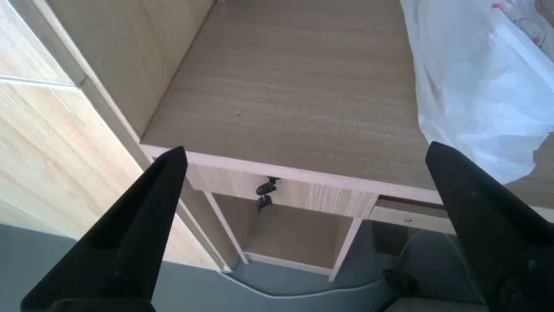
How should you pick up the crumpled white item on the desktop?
Pinch a gathered fold of it and lift slowly so it doesn't tear or spill anything inside.
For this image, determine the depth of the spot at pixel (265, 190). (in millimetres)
420
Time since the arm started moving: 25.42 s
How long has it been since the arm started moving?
25.42 s
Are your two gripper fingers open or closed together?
Open, spread apart
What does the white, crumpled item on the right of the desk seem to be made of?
Thin plastic
